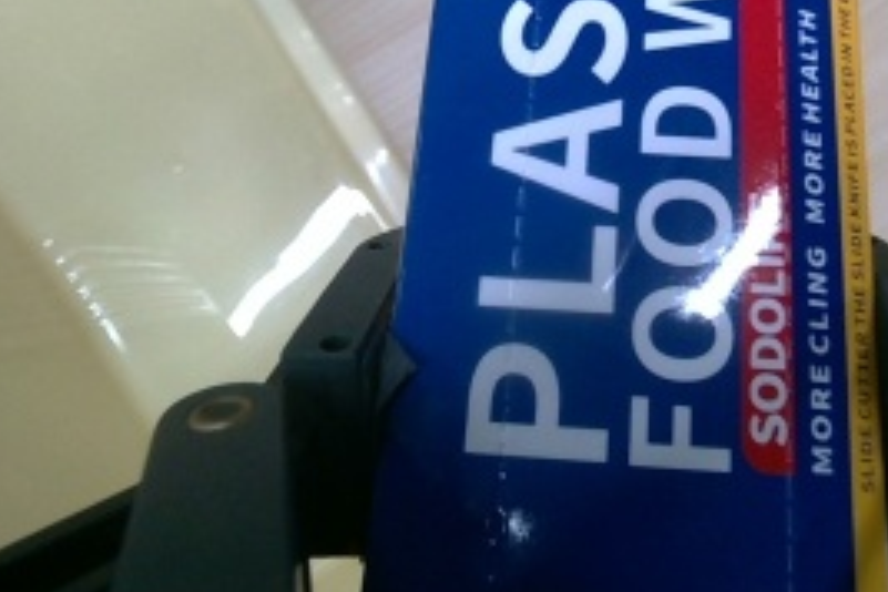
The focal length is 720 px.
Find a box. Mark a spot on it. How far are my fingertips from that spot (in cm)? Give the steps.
Where the fingertips would meet: pixel (607, 277), depth ≈ 11.4 cm
Box: pixel (630, 477), depth ≈ 7.6 cm
Forward = object depth - fingertip depth = 7.6 - 11.4 = -3.8 cm
Right of the fingertips ≈ -0.1 cm
Down from the fingertips ≈ 1.9 cm
Distance = sqrt(forward^2 + right^2 + down^2) = sqrt((-3.8)^2 + (-0.1)^2 + 1.9^2) = 4.2 cm
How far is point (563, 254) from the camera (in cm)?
8.3
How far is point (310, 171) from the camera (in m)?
0.330
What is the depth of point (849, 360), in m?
0.079
